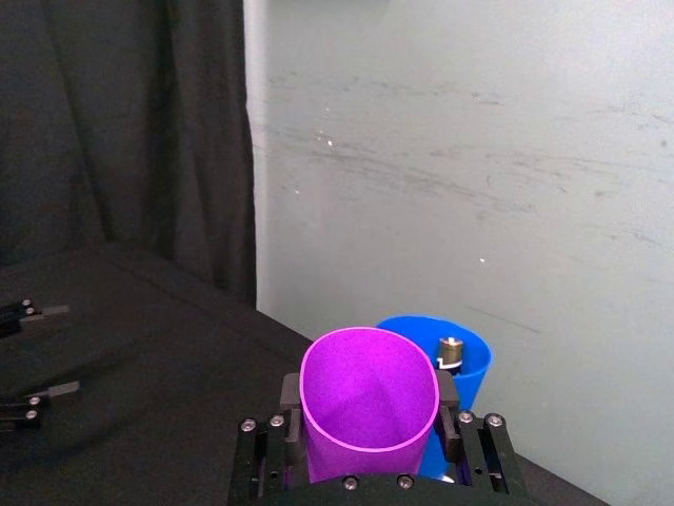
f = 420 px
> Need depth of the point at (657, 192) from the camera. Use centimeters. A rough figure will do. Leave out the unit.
49
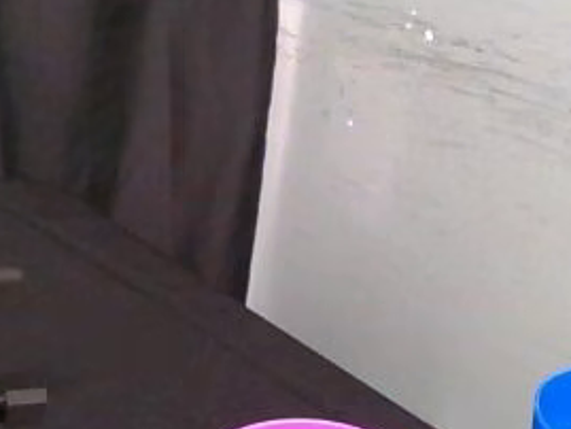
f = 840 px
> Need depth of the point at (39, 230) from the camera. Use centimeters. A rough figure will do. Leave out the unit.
77
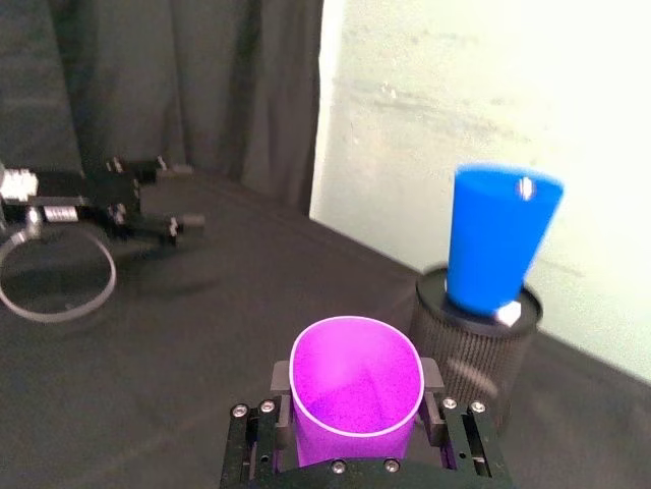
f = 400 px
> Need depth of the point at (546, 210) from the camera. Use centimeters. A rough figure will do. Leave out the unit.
22
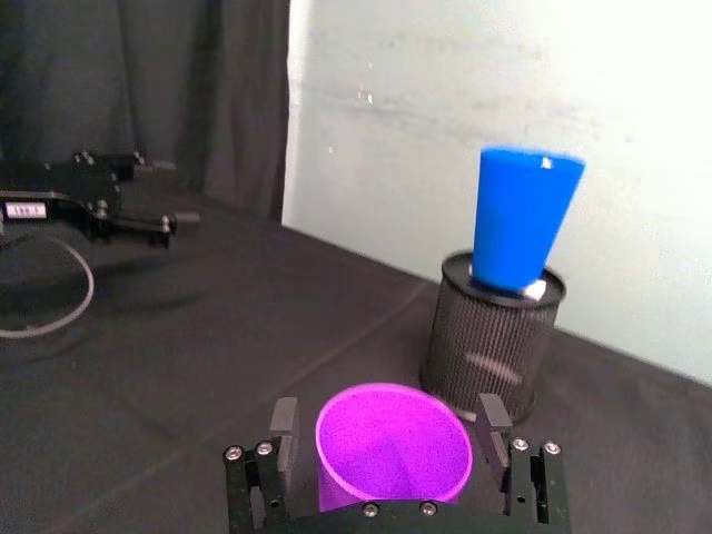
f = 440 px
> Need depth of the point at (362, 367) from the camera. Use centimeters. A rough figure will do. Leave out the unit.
35
